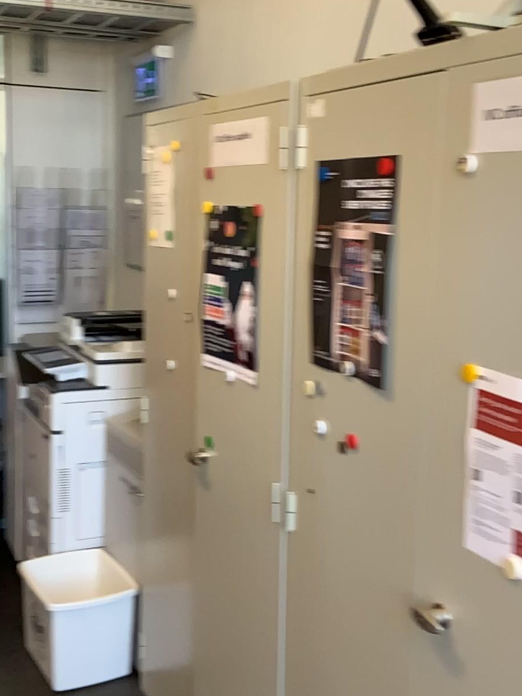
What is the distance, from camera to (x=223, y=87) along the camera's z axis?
3.40 meters

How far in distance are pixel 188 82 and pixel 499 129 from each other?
103 inches

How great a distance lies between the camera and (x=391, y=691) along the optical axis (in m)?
1.69

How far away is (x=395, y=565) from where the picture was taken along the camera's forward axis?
65.3 inches

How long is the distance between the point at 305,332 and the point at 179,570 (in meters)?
1.01

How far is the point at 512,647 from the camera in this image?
139 centimetres

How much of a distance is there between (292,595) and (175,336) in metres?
0.83

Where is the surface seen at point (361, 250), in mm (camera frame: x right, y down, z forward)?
(183, -179, 1692)

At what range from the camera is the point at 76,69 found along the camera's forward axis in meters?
4.67

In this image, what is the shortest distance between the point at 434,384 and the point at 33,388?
7.40 ft

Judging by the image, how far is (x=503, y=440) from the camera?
1369 millimetres

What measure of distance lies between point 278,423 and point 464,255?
0.71m

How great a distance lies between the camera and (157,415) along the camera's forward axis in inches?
107

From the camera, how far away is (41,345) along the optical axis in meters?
3.70

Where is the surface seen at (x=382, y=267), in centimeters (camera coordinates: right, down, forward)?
(22, -14, 165)

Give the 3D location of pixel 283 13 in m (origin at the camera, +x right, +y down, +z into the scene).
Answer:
(0.07, -1.08, 2.94)

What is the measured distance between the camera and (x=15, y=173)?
4639 millimetres
